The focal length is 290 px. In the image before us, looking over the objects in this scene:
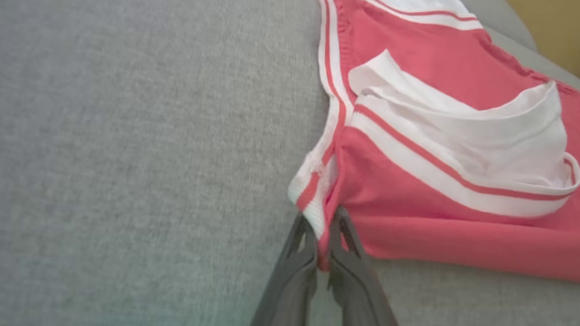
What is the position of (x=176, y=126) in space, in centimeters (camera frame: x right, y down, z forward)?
(-4.6, -1.5, 12.7)

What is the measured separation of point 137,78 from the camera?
13.5 cm

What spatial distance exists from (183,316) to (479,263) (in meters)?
0.13

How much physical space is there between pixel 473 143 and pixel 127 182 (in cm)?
16.4

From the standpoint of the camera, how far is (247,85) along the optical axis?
0.497 feet

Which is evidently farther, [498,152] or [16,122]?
[498,152]

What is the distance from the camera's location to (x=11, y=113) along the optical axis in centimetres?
11.2

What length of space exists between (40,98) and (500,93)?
283 millimetres

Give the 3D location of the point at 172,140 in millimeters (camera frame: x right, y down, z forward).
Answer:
(-46, -8, 123)

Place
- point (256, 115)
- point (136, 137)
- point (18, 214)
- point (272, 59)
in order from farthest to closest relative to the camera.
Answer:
1. point (272, 59)
2. point (256, 115)
3. point (136, 137)
4. point (18, 214)

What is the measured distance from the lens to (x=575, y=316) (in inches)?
5.29

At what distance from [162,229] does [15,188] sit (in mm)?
46

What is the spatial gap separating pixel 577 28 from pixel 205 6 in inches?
33.60

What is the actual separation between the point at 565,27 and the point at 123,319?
965 mm

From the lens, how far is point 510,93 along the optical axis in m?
0.23

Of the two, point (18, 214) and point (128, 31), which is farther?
point (128, 31)

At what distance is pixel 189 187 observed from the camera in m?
0.11

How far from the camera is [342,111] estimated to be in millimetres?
147

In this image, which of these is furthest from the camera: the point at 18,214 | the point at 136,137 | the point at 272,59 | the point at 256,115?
the point at 272,59

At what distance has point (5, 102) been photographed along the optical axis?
4.47 inches

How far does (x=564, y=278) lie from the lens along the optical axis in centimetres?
14.5

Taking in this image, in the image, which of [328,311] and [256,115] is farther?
[256,115]

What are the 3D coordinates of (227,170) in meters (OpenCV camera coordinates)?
(-0.025, 0.003, 0.122)
